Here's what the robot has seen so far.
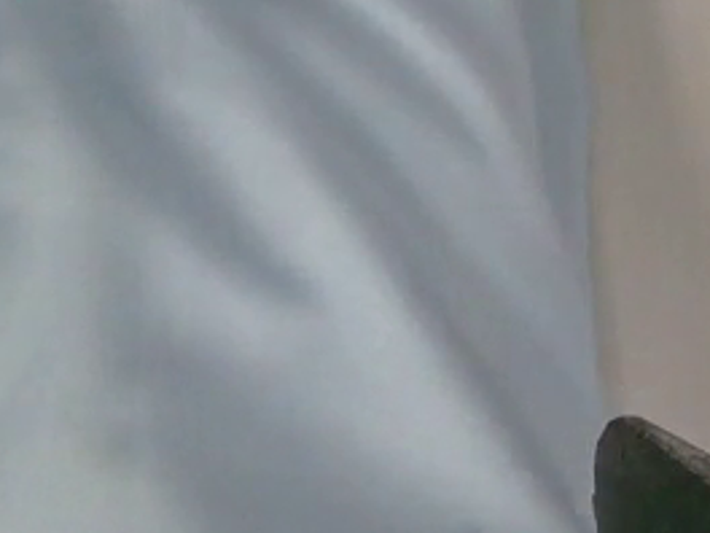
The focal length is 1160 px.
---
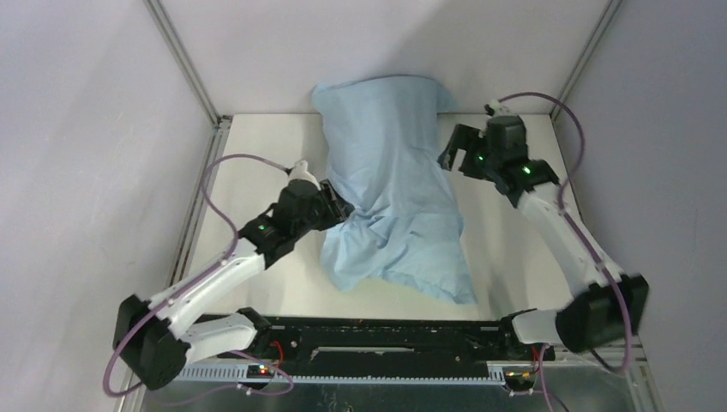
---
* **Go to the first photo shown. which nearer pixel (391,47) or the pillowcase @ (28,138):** The pillowcase @ (28,138)
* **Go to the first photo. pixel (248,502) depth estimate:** 22.0 centimetres
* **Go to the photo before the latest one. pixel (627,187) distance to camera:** 36.1 centimetres
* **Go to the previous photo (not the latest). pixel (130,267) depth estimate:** 21.5 centimetres
